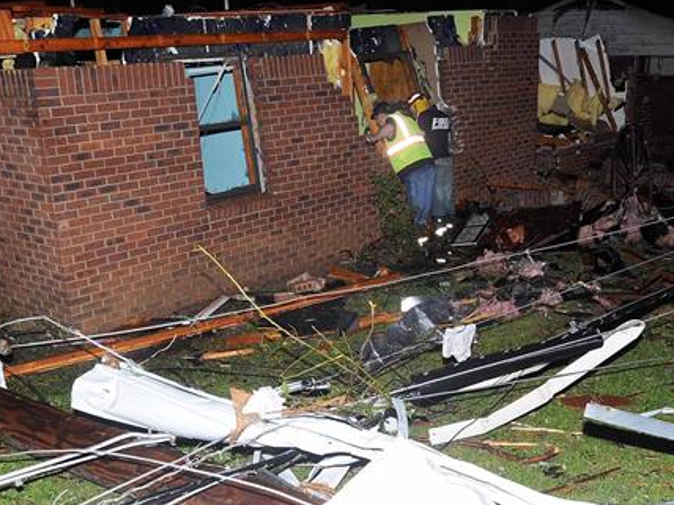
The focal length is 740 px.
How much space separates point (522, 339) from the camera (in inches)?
287

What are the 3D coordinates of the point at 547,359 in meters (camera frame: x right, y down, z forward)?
(1.35, 0.69, 5.08)

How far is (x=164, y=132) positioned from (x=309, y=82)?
219cm

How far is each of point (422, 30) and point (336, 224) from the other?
311 centimetres

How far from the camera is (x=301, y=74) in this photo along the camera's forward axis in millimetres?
8742

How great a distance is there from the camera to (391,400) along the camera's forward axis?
4.57m

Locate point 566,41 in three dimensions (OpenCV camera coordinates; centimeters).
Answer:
(423, -396, 1447)

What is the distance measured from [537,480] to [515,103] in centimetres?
829

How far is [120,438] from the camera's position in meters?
4.16

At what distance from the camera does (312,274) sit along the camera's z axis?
9.19 meters

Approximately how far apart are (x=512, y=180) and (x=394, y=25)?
3657 mm

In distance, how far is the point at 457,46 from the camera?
10977mm

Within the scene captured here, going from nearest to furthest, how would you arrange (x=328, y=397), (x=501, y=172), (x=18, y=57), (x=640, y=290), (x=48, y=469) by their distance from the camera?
1. (x=48, y=469)
2. (x=328, y=397)
3. (x=18, y=57)
4. (x=640, y=290)
5. (x=501, y=172)

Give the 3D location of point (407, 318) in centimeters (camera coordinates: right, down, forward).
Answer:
(63, 61, 698)

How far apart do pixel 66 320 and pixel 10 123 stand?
6.47ft

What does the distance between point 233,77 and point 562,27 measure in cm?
1325

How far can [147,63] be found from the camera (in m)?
7.18

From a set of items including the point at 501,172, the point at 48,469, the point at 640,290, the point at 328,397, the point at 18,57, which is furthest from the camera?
the point at 501,172

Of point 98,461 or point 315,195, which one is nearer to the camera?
point 98,461

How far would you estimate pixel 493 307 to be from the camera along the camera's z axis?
7601 millimetres

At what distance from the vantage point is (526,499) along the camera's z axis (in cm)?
380

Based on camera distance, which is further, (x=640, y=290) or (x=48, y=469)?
(x=640, y=290)

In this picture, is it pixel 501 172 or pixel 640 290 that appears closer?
pixel 640 290
